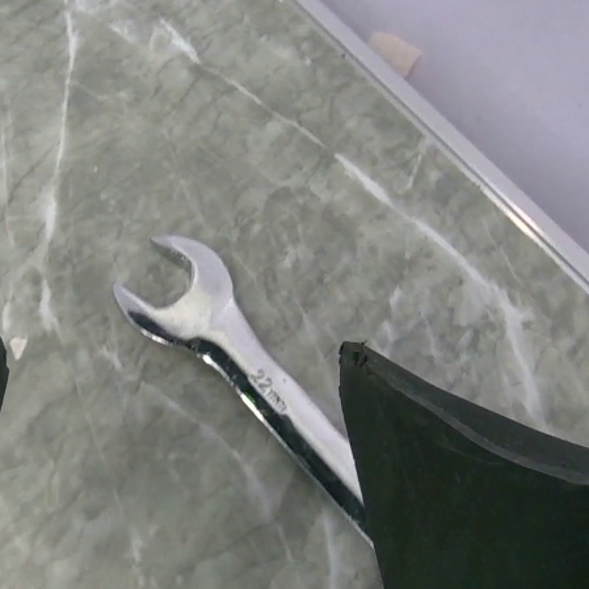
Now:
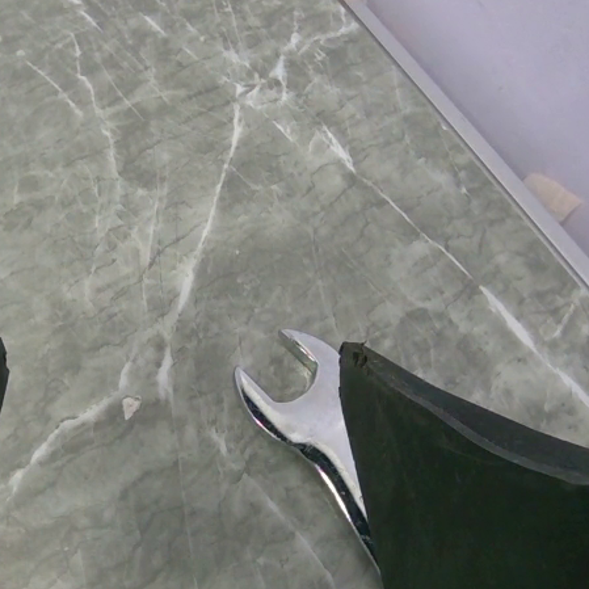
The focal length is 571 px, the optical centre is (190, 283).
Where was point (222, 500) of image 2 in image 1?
[125, 412]
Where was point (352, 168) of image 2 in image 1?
[196, 59]
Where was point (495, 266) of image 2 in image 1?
[346, 132]
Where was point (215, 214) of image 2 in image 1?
[66, 134]
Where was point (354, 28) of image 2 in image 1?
out of view
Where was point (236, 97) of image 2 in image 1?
[65, 4]
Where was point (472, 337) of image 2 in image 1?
[334, 205]
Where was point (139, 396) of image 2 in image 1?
[25, 334]
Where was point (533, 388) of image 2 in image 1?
[393, 241]
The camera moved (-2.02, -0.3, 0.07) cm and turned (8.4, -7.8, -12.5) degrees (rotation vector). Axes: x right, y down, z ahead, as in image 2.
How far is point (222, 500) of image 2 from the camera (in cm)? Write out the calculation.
Match in image 1: (125, 412)
Lens distortion: small
Without the rotation = (125, 412) rotated by (-8.4, 7.8, 12.5) degrees = (165, 492)
Disparity in x = 165 - 222 = -57 px
Pixels from centre = 165 - 190 = -25 px
Depth = (focal length × move right - pixels from centre × move ahead) / disparity = (571 × (-2.02) - (-25) × 0.07) / (-57) = (-1153.42 - (-1.75)) / (-57) = -1151.67 / (-57) = 20.2 cm
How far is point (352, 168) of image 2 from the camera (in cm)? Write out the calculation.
Match in image 1: (196, 59)
Lens distortion: small
Without the rotation = (196, 59) rotated by (-8.4, 7.8, 12.5) degrees = (310, 162)
Disparity in x = 310 - 352 = -42 px
Pixels from centre = 310 - 190 = 120 px
Depth = (focal length × move right - pixels from centre × move ahead) / disparity = (571 × (-2.02) - 120 × 0.07) / (-42) = (-1153.42 - 8.4) / (-42) = -1161.82 / (-42) = 27.7 cm
